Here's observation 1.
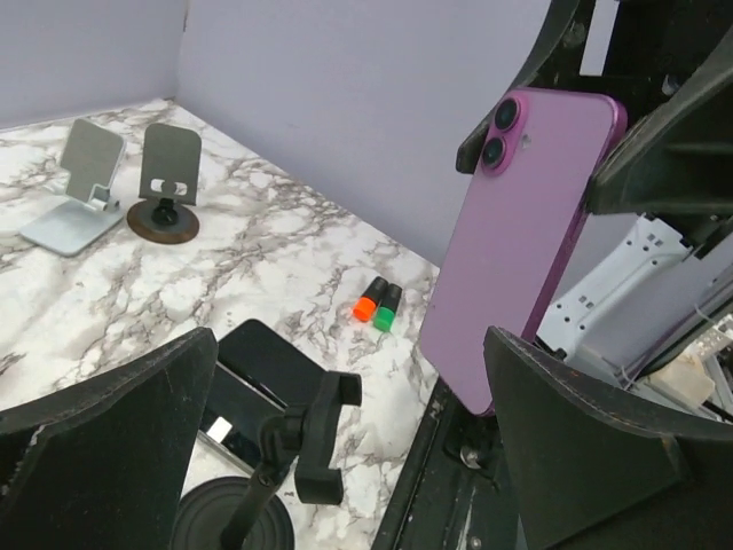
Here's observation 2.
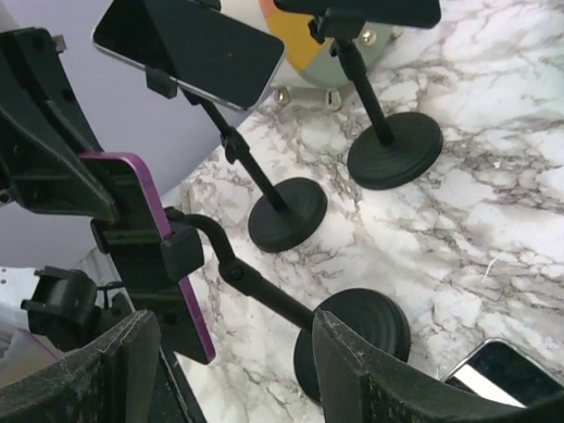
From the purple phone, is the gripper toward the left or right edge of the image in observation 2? right
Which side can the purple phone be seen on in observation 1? right
